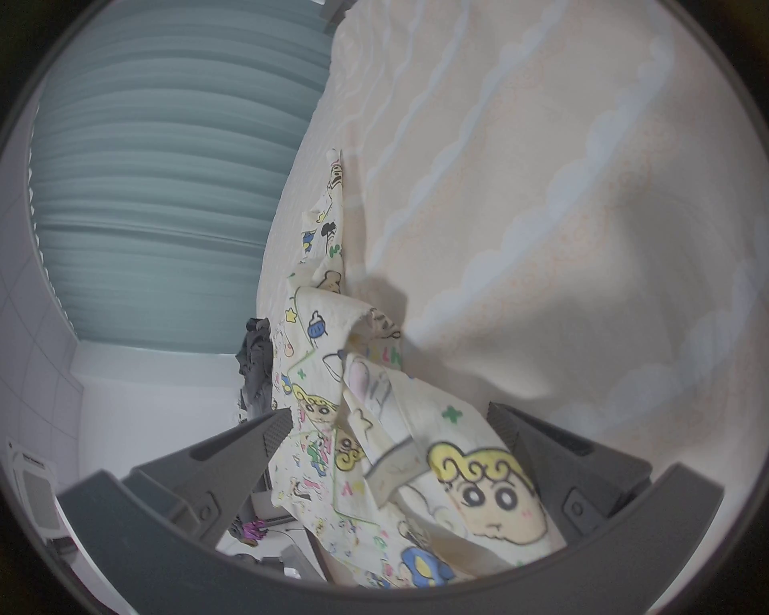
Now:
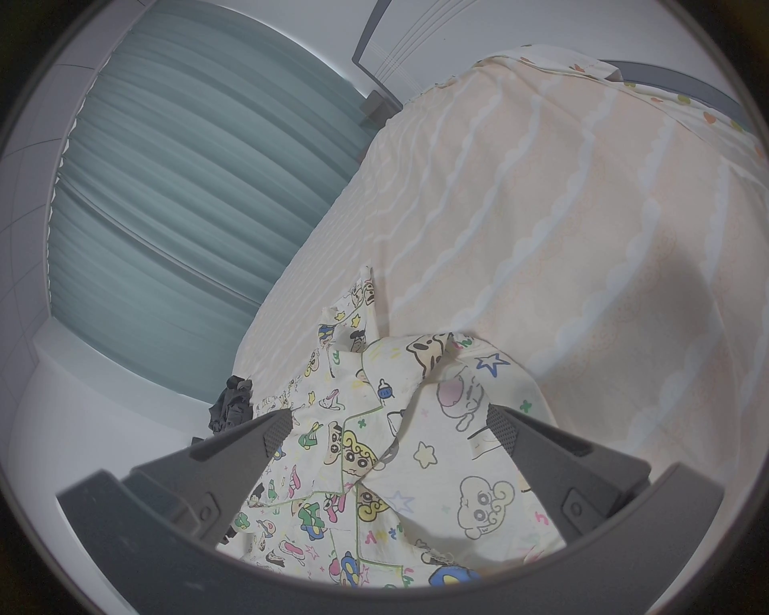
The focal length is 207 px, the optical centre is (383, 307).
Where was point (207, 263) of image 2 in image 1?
[203, 222]
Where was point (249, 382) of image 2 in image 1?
[266, 320]
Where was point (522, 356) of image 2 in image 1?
[540, 178]
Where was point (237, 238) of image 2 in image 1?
[224, 186]
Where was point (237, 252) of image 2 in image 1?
[229, 200]
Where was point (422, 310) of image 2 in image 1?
[398, 170]
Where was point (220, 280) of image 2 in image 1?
[221, 233]
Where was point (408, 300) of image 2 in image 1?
[382, 166]
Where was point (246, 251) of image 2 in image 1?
[238, 196]
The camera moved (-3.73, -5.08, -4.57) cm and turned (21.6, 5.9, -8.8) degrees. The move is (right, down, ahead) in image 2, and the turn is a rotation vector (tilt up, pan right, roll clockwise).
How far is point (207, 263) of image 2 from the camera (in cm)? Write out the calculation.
Match in image 1: (203, 222)
Lens distortion: too large to triangulate
Depth ≈ 122.3 cm
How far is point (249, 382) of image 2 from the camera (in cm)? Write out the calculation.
Match in image 1: (266, 320)
Lens distortion: too large to triangulate
Depth ≈ 65.7 cm
